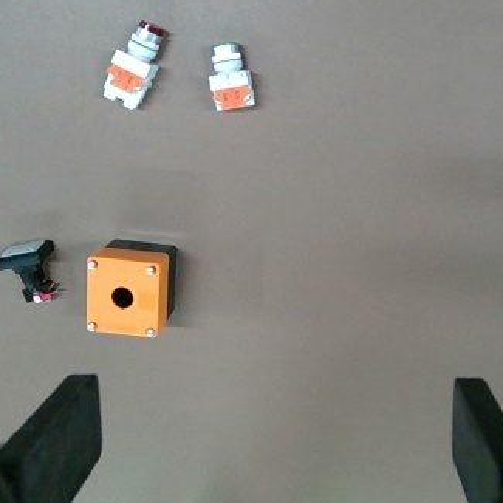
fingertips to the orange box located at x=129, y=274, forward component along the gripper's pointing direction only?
411 mm
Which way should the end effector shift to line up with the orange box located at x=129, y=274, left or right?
left
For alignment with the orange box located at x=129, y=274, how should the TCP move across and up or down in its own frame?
left by 170 mm, then down by 61 mm
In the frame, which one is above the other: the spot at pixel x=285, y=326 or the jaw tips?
the spot at pixel x=285, y=326
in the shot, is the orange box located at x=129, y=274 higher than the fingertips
yes
